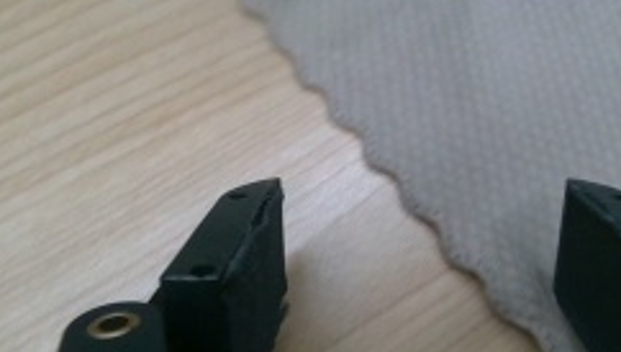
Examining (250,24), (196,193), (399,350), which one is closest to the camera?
(399,350)

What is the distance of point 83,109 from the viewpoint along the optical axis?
0.443ft

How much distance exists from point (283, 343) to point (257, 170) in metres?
0.038

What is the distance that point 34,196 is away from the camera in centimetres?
12.5

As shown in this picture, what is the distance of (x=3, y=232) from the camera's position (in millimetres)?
121

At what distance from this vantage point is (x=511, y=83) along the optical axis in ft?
0.416

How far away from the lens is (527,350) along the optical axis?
9.8 cm

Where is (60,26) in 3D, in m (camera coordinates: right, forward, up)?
(-0.062, 0.148, 0.037)

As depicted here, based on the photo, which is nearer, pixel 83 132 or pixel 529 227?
pixel 529 227

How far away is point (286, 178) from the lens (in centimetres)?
12.1

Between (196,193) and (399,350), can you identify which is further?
(196,193)

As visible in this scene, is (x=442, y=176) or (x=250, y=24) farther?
(x=250, y=24)

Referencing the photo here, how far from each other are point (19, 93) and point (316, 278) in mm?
85

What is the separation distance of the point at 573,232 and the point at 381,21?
0.253ft

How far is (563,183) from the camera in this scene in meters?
0.113

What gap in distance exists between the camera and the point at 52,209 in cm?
12.3

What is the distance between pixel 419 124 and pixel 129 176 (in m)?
0.064

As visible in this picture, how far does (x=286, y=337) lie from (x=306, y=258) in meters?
0.016

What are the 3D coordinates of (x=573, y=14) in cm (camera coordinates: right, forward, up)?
(6.6, 13.4, 4.1)

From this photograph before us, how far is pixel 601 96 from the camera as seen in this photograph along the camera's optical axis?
0.122m

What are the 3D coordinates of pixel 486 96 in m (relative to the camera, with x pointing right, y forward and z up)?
(0.041, 0.126, 0.018)

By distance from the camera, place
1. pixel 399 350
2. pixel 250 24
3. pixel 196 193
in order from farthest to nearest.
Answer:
pixel 250 24
pixel 196 193
pixel 399 350

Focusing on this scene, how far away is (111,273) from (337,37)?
74mm
